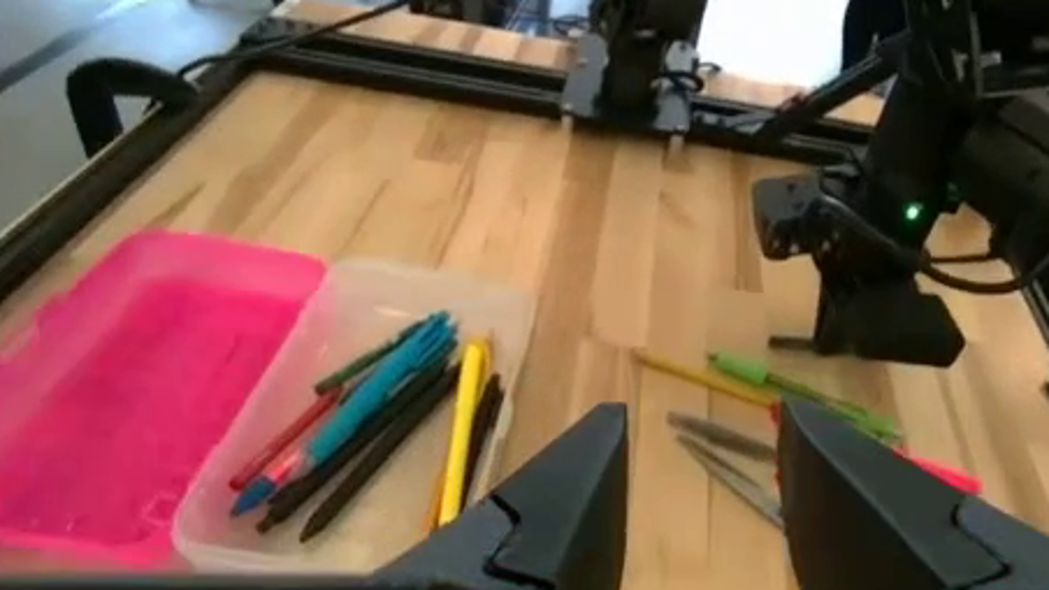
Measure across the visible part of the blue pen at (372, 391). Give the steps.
Physical size ≈ 12.0 cm
Endpoints: (304, 452), (451, 324)
Size in the image = √((451 − 304)² + (452 − 324)²) = 195 px
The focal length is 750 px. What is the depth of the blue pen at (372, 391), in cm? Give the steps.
Depth = focal length × physical size / size in the image = 750 × 12.0 / 195 = 46.2 cm
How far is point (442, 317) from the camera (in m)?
0.485
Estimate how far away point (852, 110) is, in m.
0.860
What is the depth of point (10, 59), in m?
2.209
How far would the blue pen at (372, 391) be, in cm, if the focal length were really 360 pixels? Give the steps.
Depth = focal length × physical size / size in the image = 360 × 12.0 / 195 = 22.2 cm
